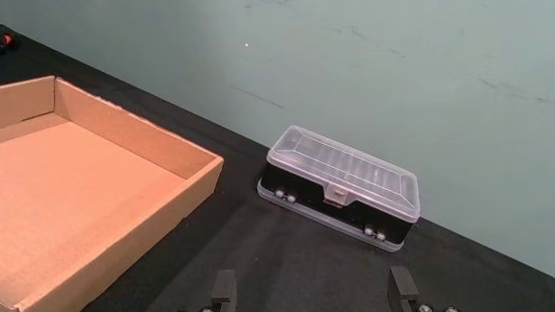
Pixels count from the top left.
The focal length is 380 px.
(1) Tell me the actual length of the box @ (338, 185). Round it.
Solution: 15 centimeters
